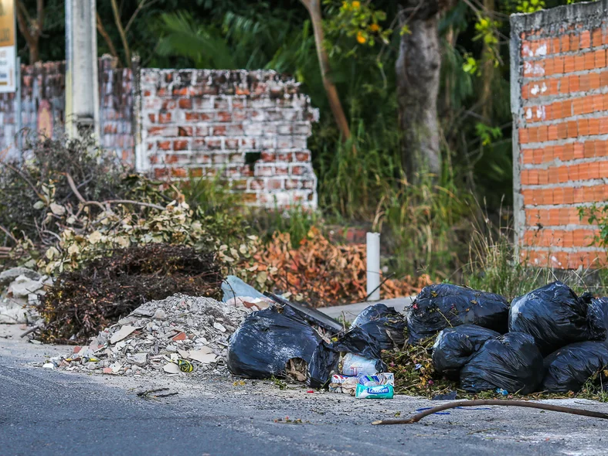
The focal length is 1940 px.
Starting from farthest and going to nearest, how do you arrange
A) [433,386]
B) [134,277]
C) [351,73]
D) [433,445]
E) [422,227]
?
[351,73]
[422,227]
[134,277]
[433,386]
[433,445]

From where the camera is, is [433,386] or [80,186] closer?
[433,386]

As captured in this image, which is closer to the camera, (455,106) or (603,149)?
(603,149)

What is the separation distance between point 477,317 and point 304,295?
6845 mm

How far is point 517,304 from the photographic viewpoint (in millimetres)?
10869

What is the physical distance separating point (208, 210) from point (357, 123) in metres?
6.48

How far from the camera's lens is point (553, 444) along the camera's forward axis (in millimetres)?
8034

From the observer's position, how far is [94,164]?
1915cm

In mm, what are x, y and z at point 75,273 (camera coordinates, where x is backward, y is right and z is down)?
(-14853, -1750, 346)

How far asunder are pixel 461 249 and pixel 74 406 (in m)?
13.0

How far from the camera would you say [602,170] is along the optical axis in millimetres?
16082

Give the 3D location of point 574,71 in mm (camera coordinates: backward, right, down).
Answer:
(-16504, 2303, -1332)

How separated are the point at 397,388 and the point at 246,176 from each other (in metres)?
12.1

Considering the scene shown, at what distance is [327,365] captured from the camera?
10.7 m

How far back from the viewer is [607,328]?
35.7ft

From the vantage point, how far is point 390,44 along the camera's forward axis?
27.6 meters

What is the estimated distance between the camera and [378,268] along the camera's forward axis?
693 inches

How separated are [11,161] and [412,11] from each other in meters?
5.64

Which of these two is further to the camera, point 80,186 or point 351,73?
point 351,73

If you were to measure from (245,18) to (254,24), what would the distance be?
8.8 inches

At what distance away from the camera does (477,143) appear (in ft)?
98.5

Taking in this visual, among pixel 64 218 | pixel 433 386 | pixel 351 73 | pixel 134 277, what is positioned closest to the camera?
pixel 433 386

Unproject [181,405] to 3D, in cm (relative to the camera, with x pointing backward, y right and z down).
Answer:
(-961, -60, 88)
